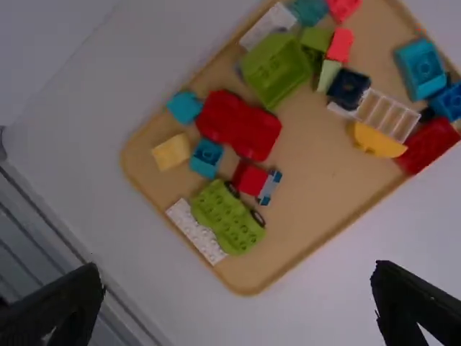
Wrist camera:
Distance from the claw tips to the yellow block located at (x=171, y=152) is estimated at 27.8 cm.
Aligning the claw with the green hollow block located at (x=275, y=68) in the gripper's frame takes 4.4 cm to the right and 4.1 cm up.
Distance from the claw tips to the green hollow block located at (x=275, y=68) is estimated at 27.8 cm.
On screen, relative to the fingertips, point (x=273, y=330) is lower.
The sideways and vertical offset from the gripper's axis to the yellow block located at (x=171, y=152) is 8.3 cm to the left and 5.6 cm down.
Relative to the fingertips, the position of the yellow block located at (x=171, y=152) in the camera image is higher.
